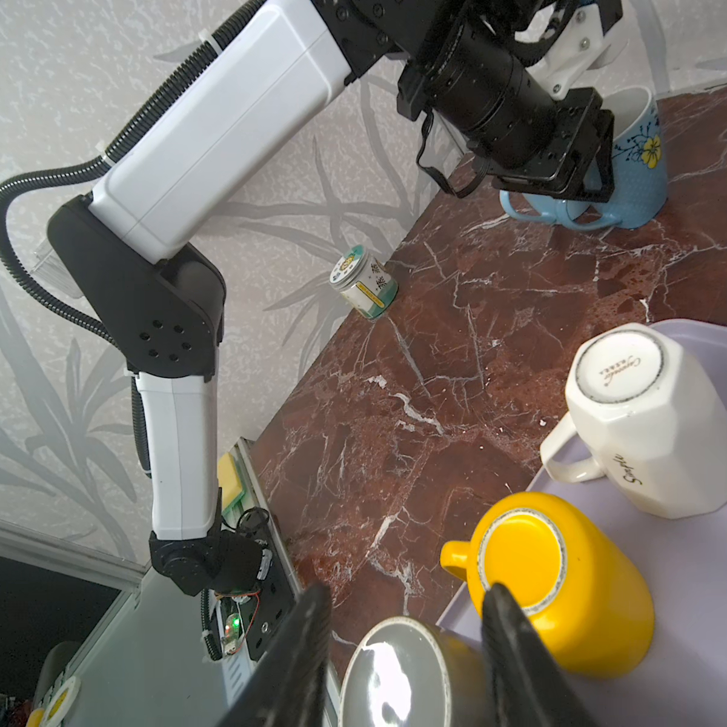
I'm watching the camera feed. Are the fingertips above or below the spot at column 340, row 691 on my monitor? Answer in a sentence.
The fingertips appear above the spot at column 340, row 691 in the frame.
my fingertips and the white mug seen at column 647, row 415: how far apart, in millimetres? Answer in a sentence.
The gap between the jaw tips and the white mug seen at column 647, row 415 is about 175 millimetres.
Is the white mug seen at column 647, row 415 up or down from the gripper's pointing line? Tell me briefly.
Move down.
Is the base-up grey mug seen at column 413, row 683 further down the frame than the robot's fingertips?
Yes.
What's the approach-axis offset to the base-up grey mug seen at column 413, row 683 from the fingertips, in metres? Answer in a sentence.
Projected onto the approach axis, the distance from the fingertips to the base-up grey mug seen at column 413, row 683 comes to 0.056 metres.
